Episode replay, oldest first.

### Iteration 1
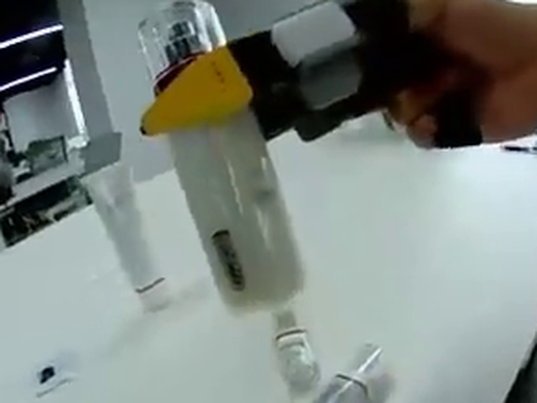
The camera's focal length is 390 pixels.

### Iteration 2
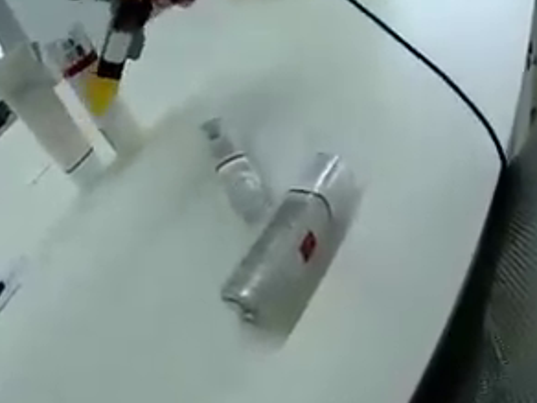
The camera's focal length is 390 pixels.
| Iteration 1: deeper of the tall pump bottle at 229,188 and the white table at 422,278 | the white table |
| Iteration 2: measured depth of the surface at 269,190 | 29.8 cm |
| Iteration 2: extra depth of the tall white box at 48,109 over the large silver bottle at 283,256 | 13.9 cm |
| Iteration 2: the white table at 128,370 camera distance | 21.8 cm |
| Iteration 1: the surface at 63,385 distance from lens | 34.4 cm |
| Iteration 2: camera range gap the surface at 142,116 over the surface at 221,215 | 21.4 cm |
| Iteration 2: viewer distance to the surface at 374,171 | 27.8 cm |
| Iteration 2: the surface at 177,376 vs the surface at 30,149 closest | the surface at 177,376 |
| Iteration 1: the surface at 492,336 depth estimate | 29.1 cm |
